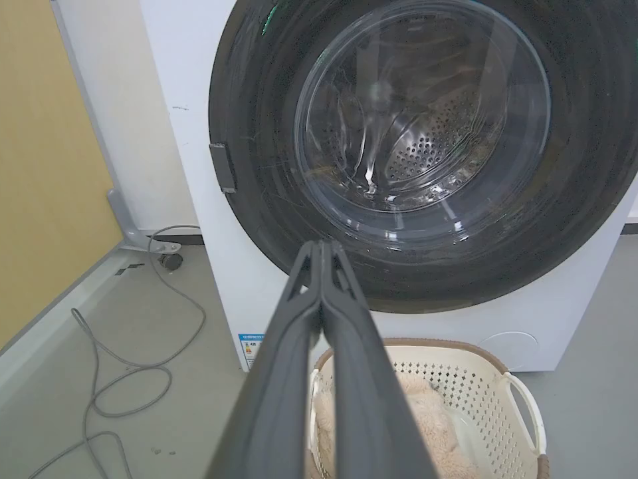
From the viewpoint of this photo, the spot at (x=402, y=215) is 0.492 m away.
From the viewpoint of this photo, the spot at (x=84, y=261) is 0.933 m away.
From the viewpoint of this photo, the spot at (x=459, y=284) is 0.462 m away.
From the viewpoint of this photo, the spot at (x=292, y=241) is 0.459 m away.
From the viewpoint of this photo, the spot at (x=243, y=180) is 0.409 m away.
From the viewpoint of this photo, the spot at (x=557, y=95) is 0.342 m away.
